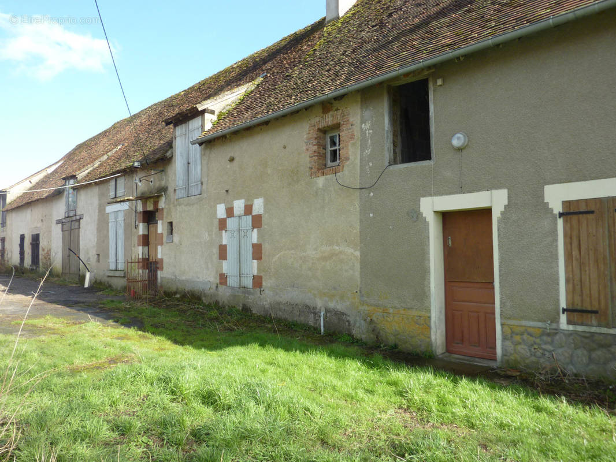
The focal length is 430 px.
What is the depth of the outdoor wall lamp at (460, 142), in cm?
573.0
